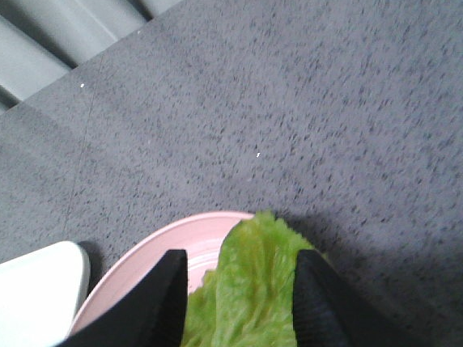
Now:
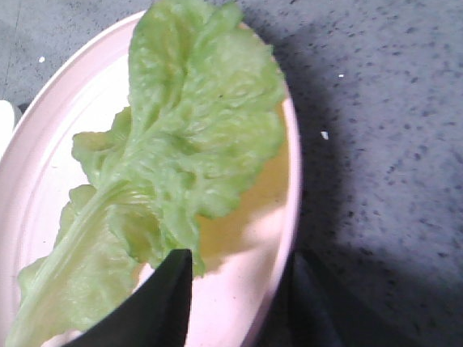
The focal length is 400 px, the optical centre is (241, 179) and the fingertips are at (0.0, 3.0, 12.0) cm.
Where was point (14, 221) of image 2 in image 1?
out of view
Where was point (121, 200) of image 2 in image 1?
out of view
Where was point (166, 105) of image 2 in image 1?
[250, 321]
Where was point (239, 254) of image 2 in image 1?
out of view
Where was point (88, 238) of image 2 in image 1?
out of view
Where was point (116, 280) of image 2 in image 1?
out of view
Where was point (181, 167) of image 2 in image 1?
out of view
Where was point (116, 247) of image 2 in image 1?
out of view
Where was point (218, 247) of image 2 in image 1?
out of view
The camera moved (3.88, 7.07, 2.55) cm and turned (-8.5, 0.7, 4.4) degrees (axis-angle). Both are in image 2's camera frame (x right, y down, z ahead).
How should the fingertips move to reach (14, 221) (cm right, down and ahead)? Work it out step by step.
Same point in image 1: out of view, so can't triangulate
Depth ≈ 22.7 cm
Right of the camera ≈ -12.7 cm
Down from the camera ≈ 2.3 cm
From the fingertips = (right, down, depth) - fingertips = (-12.7, 2.3, 22.7) - (0.0, 3.0, 12.0) = (-12.7, -0.7, 10.7) cm
Is that point where the fingertips would close? no
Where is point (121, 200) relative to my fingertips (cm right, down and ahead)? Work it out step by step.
Same point in image 1: out of view, so can't triangulate
Depth ≈ 17.2 cm
Right of the camera = (x - centre x) * depth / focal length = (121 - 241) * 17.2 / 400 = -5.2 cm
Down from the camera = (y - centre y) * depth / focal length = (200 - 179) * 17.2 / 400 = 0.9 cm
From the fingertips = (right, down, depth) - fingertips = (-5.2, 0.9, 17.2) - (0.0, 3.0, 12.0) = (-5.2, -2.1, 5.2) cm
Is that point where the fingertips would close? no
